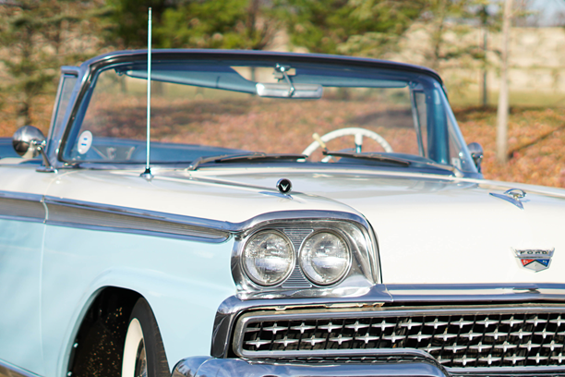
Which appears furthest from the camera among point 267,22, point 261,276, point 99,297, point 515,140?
point 267,22

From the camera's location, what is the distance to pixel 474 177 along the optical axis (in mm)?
4149

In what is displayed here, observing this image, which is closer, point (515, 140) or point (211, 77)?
point (211, 77)

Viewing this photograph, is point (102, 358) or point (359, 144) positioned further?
point (359, 144)

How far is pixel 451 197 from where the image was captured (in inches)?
114

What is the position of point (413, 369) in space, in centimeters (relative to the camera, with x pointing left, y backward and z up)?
(-34, -244, -47)

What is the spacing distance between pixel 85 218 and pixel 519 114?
64.5ft

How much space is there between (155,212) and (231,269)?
0.47 meters

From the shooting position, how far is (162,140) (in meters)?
4.05

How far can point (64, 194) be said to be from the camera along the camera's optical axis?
344 centimetres

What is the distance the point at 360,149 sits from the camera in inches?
169

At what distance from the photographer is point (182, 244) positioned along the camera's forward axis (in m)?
2.73

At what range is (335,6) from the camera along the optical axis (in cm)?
2849

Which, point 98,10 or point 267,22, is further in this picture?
point 267,22

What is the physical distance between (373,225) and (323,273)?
0.20m

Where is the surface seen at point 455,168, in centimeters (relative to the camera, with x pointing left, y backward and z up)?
(-77, -419, 9)

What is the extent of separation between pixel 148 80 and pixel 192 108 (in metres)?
0.28

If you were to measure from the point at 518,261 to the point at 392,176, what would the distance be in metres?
1.12

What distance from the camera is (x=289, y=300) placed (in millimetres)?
2444

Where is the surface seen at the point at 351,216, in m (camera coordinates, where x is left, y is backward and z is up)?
(-0.18, -2.53, -0.08)

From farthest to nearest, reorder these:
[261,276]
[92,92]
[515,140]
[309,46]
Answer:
1. [309,46]
2. [515,140]
3. [92,92]
4. [261,276]

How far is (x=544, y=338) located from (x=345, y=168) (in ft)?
4.31

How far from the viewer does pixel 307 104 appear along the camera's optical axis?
167 inches
